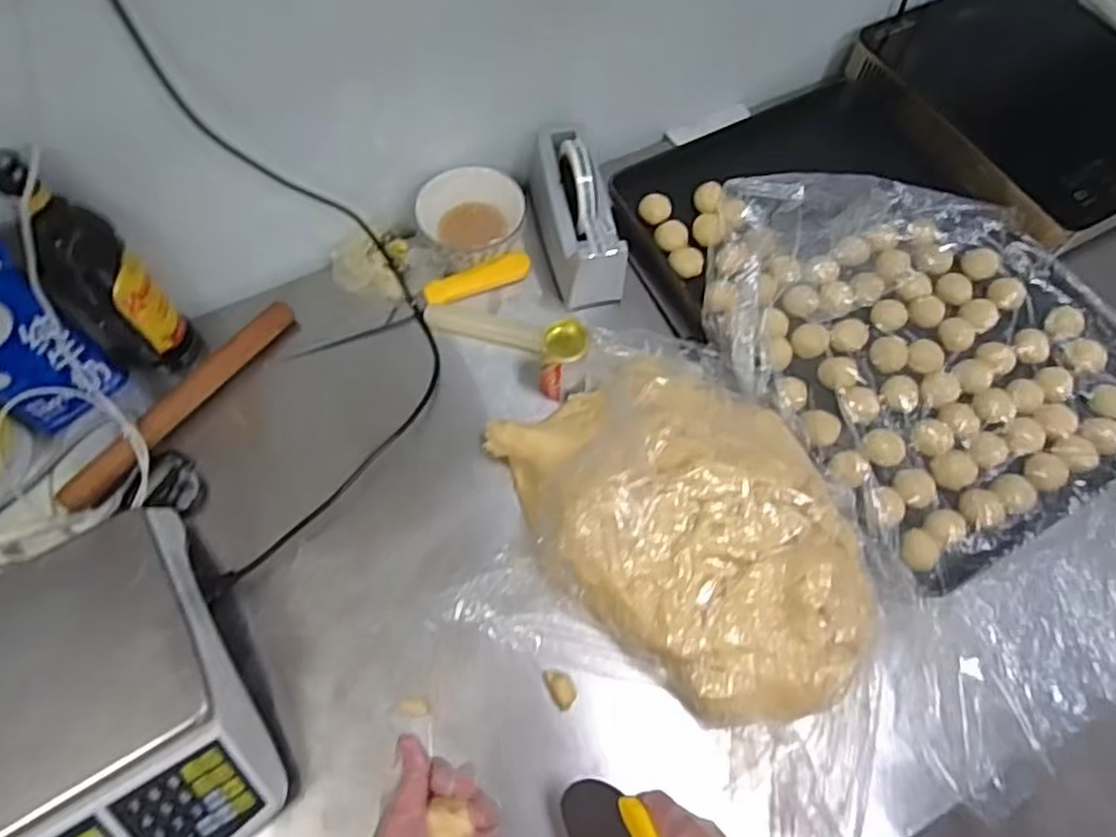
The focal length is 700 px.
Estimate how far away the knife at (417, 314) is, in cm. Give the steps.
Edges: (289, 356), (530, 262)
True size across the line of sight: about 30.9 cm
Apparent size = sqrt((530 - 289)^2 + (356 - 262)^2) = 259 px
Depth = focal length * true size / apparent size = 700 * 30.9 / 259 = 83.5 cm
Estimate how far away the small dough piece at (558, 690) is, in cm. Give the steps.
Edges: (551, 669), (568, 710)
True size across the line of sight: about 4.1 cm
Apparent size = sqrt((568 - 551)^2 + (710 - 669)^2) = 44 px
Depth = focal length * true size / apparent size = 700 * 4.1 / 44 = 65.2 cm
